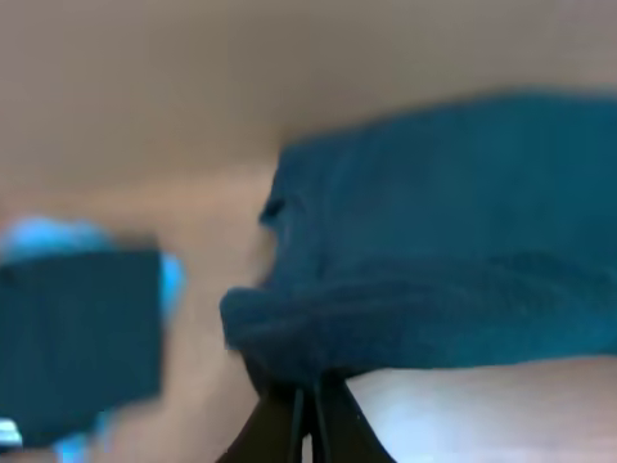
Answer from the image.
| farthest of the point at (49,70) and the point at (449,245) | point at (449,245) |
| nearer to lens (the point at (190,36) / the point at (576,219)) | point at (190,36) |
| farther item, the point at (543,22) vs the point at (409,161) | point at (409,161) |
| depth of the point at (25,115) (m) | 0.427 |
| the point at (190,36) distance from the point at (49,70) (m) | 0.135 |
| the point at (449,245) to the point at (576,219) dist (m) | 0.145 |
